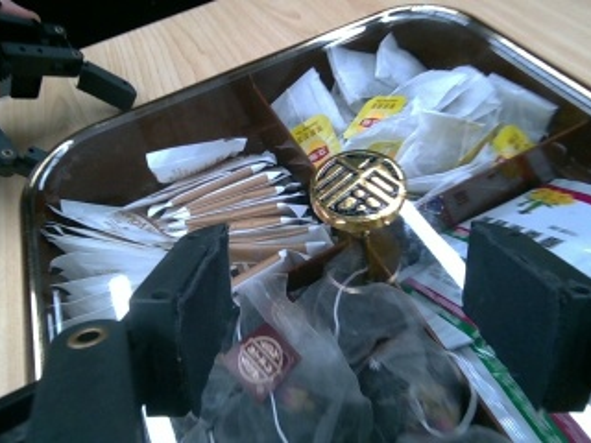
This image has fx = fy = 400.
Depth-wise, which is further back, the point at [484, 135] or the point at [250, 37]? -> The point at [250, 37].
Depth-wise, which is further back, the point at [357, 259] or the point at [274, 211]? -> The point at [274, 211].
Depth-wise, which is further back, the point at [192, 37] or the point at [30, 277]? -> The point at [192, 37].
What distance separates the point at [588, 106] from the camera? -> 6.9 in.
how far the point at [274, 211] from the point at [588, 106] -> 5.9 in.
